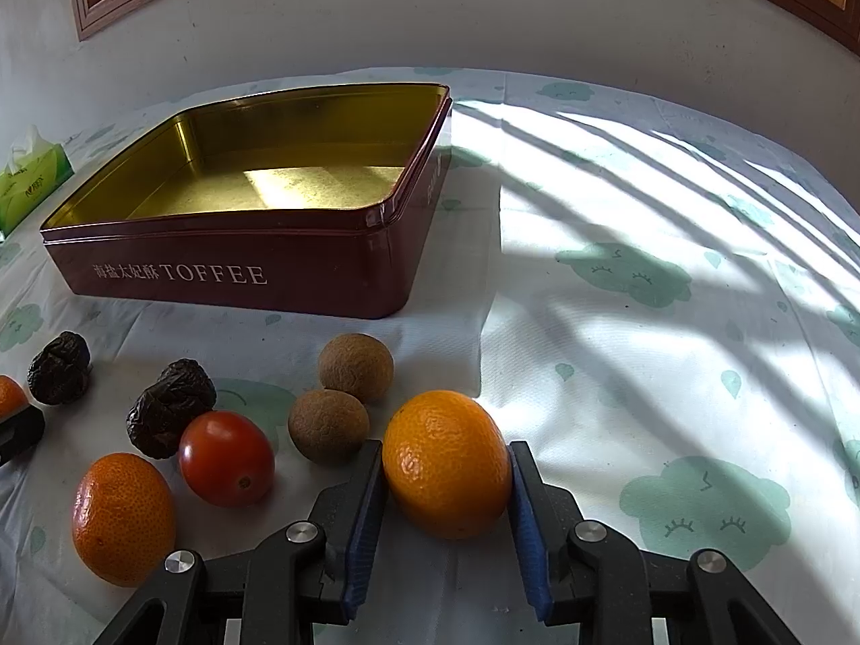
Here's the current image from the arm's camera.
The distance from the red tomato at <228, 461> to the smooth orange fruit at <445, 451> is 6.2 centimeters.
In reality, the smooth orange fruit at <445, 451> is 3.1 centimeters wide.
